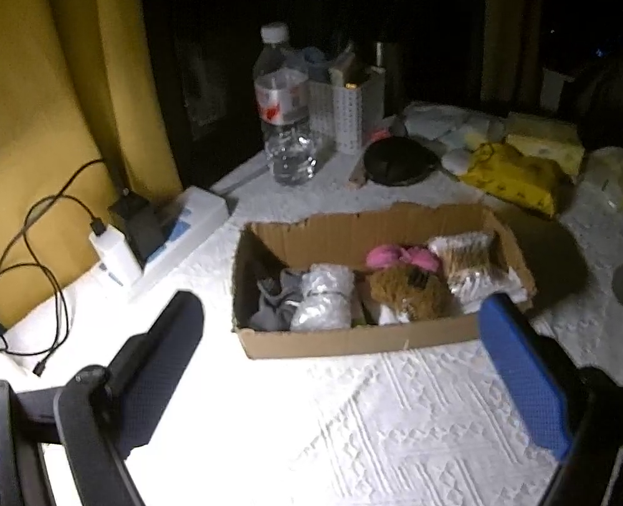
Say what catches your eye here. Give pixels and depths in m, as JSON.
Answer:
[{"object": "pale bag", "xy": [620, 176], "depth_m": 0.416}, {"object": "brown plush", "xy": [409, 290], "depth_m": 0.330}, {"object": "box", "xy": [372, 341], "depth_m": 0.316}, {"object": "wrapped pack", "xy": [472, 265], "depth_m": 0.342}, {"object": "yellow pack", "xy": [518, 172], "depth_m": 0.436}, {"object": "worktop", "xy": [403, 445], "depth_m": 0.283}]

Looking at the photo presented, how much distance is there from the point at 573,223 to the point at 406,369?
0.32 metres

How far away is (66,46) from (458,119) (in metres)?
0.55

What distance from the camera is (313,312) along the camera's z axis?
314mm

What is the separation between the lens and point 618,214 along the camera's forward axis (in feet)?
1.41

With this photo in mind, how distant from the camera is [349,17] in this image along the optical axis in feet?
1.91

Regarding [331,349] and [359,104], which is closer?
[331,349]

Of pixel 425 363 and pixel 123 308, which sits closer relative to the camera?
pixel 425 363

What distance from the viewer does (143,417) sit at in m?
0.08

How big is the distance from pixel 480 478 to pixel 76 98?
0.49 meters

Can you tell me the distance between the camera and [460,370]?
1.071ft

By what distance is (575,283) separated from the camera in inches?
14.49

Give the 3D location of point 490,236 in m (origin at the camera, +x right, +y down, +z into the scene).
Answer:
(0.178, -0.013, 0.351)

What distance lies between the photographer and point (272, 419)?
31.0cm

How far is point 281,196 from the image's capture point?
1.719 feet

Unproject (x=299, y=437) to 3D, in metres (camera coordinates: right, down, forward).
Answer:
(-0.012, 0.158, 0.297)

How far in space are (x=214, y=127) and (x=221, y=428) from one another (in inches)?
21.97
